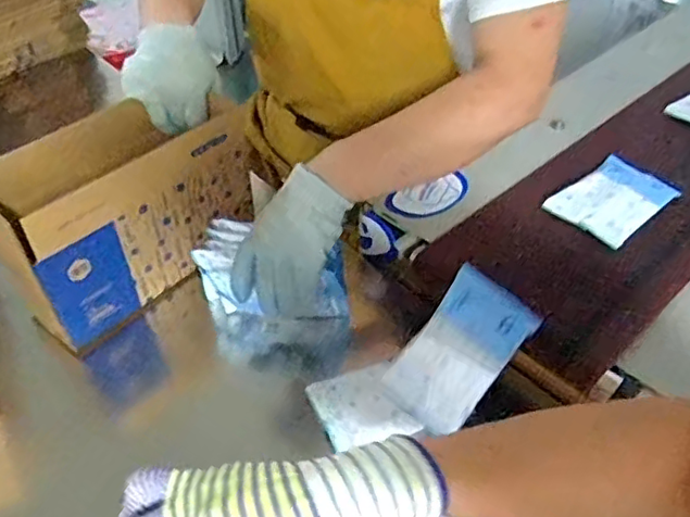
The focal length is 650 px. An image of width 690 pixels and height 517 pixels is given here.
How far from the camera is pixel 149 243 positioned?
65.6cm

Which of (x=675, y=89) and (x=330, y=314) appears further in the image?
(x=675, y=89)

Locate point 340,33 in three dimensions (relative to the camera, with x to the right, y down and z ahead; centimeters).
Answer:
(-0.5, -25.0, 72.6)

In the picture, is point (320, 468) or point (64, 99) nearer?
point (320, 468)

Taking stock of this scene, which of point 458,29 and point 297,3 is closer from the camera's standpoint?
point 458,29

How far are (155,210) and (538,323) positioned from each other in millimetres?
375

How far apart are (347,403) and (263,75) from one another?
0.445 m

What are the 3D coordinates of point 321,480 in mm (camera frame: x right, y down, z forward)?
(-12, 110, 325)

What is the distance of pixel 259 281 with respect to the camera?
0.631 m

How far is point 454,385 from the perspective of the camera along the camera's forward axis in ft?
1.852

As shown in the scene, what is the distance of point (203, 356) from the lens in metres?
0.726

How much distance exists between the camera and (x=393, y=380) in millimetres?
590

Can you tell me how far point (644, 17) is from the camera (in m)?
1.359

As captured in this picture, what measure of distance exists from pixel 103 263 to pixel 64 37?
1.954 ft

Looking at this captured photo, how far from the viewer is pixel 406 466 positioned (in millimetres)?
333

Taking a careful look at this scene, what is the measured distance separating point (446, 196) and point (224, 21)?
367 mm

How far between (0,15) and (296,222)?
0.659 meters

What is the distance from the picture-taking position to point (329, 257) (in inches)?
24.55

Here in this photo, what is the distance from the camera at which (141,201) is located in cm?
62.7

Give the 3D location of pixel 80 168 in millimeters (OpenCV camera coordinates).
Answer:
(-253, -86, 637)

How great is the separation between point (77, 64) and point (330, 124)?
0.517m

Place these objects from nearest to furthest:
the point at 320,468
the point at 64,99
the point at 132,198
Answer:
the point at 320,468 < the point at 132,198 < the point at 64,99

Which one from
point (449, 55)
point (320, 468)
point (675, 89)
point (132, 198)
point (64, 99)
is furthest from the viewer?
point (64, 99)
